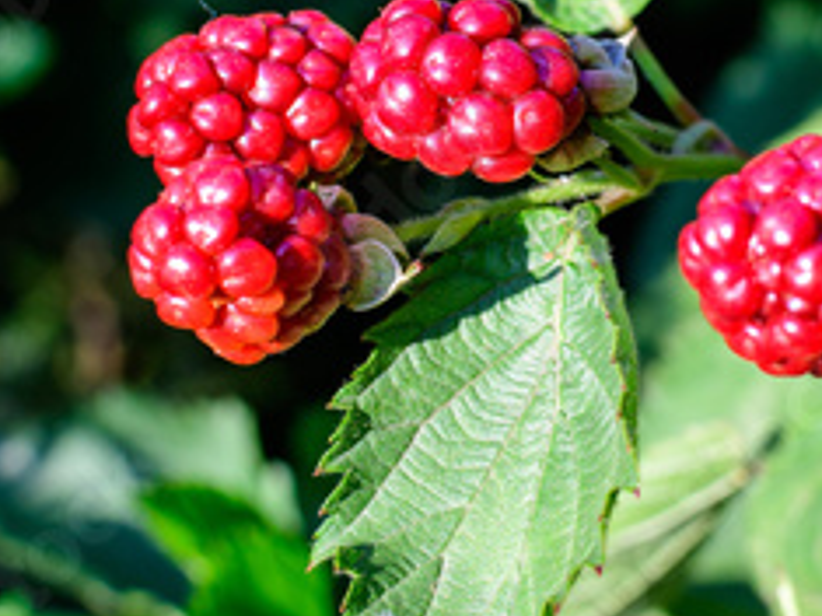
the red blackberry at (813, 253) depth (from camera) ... 0.18 m
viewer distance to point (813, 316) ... 0.18 m
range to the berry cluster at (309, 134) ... 0.20 m
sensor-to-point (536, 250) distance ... 0.20 m
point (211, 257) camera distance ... 0.18 m
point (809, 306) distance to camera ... 0.18 m
